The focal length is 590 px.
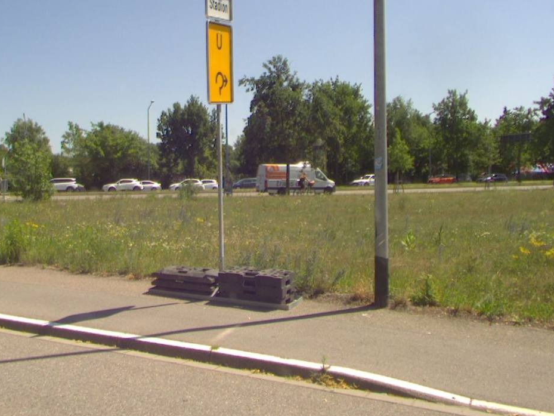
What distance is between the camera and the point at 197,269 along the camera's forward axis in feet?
27.3

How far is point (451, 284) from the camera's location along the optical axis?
290 inches

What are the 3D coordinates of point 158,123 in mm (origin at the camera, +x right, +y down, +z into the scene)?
(-14169, -9730, 68493)

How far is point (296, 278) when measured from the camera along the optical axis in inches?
283

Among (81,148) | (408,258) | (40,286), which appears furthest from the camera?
(81,148)

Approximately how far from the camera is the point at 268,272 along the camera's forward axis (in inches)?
270

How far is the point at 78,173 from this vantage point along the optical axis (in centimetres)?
6948

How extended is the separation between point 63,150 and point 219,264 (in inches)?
2537

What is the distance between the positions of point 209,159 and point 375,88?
7256 centimetres

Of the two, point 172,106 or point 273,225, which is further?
point 172,106

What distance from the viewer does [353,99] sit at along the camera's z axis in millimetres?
77626

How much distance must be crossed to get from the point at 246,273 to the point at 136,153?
6138 centimetres

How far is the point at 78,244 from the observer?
371 inches

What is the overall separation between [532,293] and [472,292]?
943mm

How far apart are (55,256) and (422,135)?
7648cm

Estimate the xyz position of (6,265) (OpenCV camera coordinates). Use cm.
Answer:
(-443, 92, 912)

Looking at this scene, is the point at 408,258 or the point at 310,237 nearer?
the point at 408,258

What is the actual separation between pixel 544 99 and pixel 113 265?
58.9 metres

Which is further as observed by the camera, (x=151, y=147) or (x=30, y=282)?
(x=151, y=147)

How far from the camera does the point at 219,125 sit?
71833 mm

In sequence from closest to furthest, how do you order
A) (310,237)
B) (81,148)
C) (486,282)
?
(486,282) → (310,237) → (81,148)

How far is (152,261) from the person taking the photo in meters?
8.76

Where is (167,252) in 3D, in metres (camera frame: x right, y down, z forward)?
(-1.77, 0.70, 9.37)
